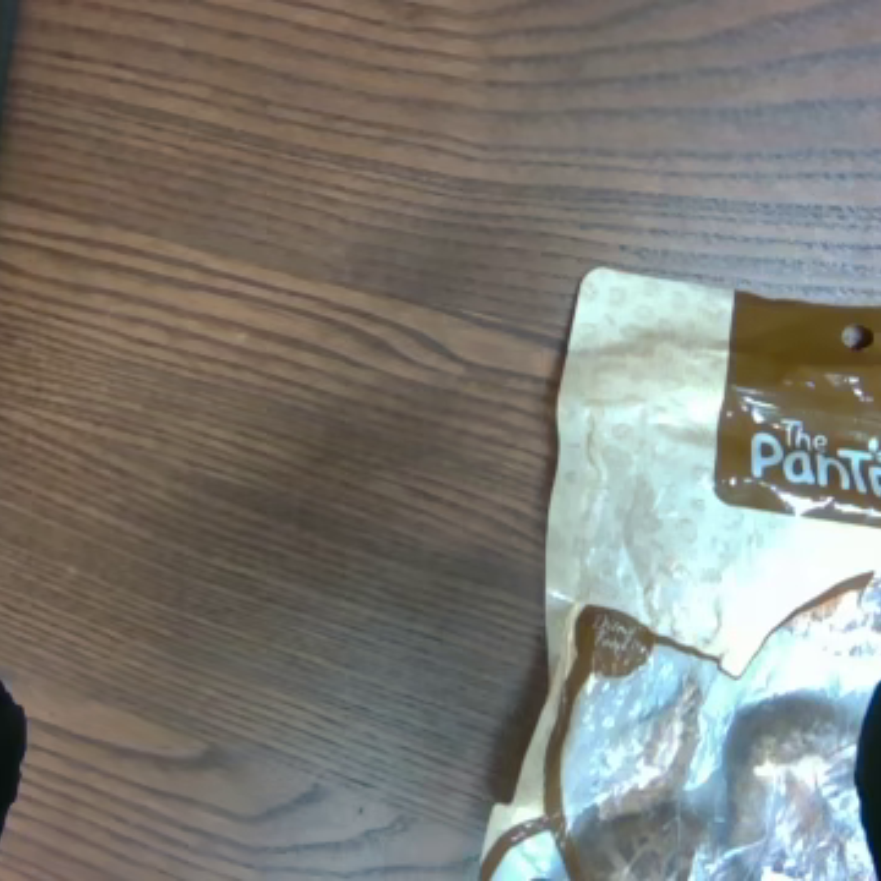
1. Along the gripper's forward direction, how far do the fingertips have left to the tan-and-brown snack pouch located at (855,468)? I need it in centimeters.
approximately 11.4 cm
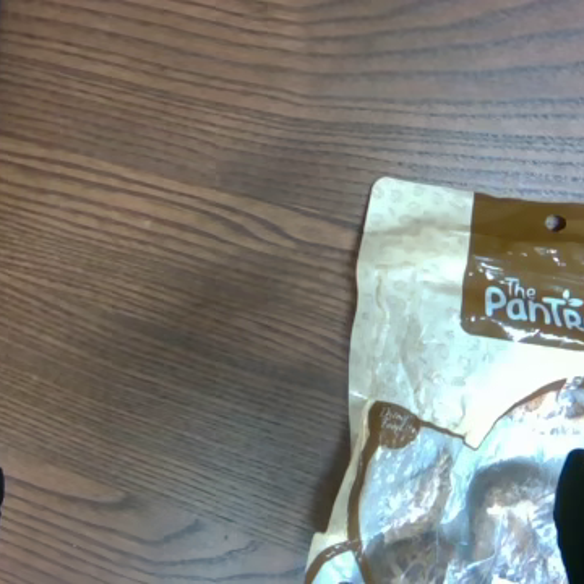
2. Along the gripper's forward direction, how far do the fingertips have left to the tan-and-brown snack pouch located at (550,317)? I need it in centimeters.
approximately 11.2 cm
